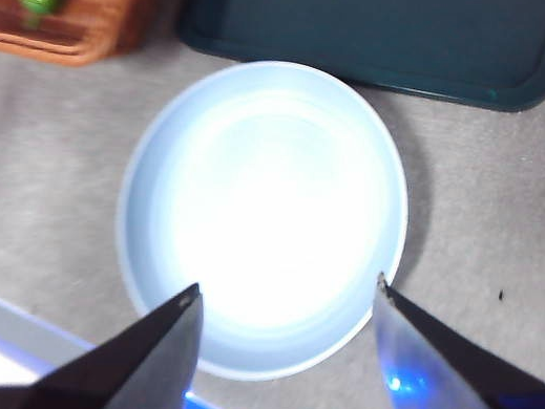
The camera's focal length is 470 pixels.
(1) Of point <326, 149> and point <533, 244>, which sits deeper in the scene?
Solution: point <326, 149>
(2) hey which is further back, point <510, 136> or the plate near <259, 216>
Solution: the plate near <259, 216>
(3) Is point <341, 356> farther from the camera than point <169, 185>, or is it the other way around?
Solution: point <169, 185>
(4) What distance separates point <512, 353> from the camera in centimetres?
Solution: 25.4 cm
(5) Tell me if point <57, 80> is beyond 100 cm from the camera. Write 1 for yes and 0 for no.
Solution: 0
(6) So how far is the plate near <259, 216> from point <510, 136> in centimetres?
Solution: 16.2 cm
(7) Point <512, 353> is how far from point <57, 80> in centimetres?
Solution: 40.1 cm
